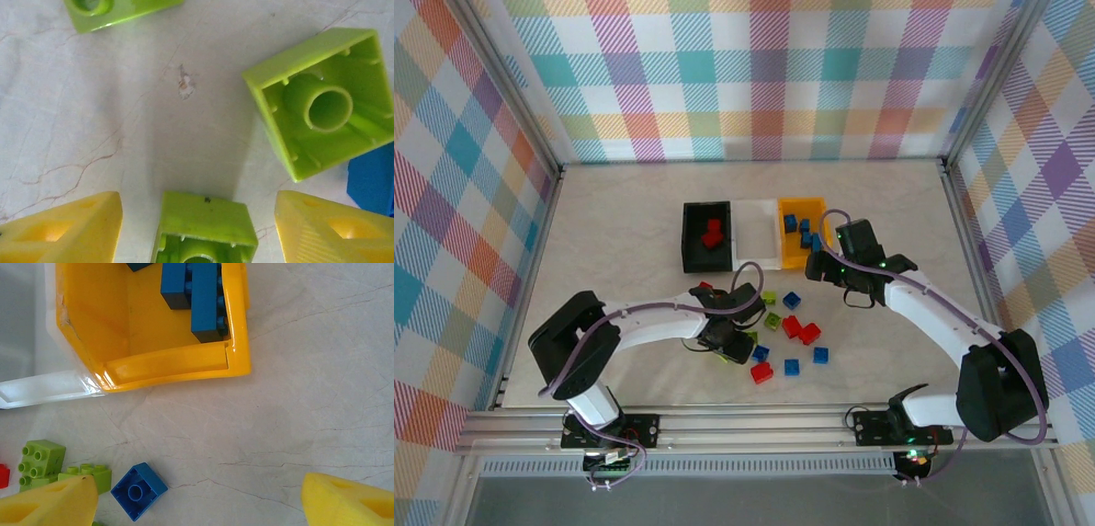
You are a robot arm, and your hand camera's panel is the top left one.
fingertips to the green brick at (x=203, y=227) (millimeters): 12
